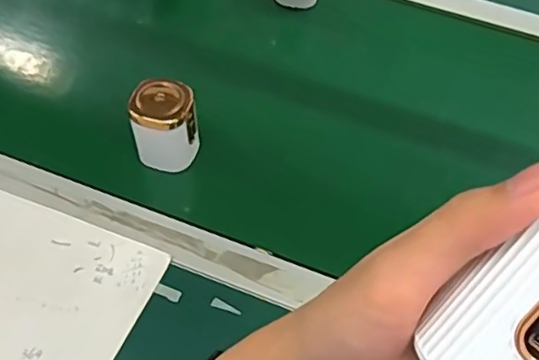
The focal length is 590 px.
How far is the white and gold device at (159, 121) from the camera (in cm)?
56.0
